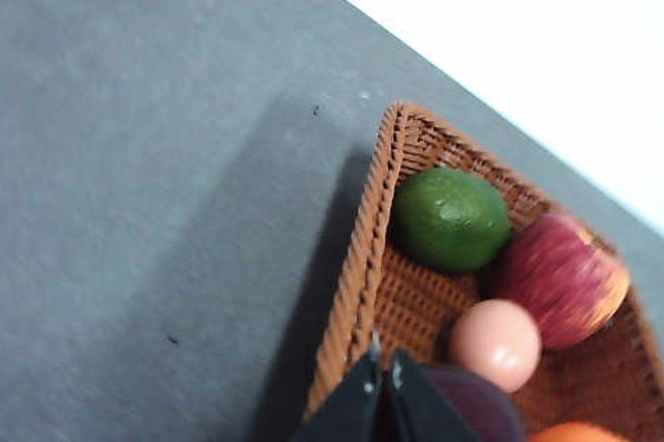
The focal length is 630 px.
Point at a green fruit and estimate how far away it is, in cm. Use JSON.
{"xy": [451, 218], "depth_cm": 34.2}
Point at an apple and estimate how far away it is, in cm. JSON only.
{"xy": [565, 280], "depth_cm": 34.8}
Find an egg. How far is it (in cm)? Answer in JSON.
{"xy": [494, 338], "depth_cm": 30.4}
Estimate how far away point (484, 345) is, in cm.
30.0
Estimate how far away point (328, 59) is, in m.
0.550
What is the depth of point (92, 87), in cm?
32.5
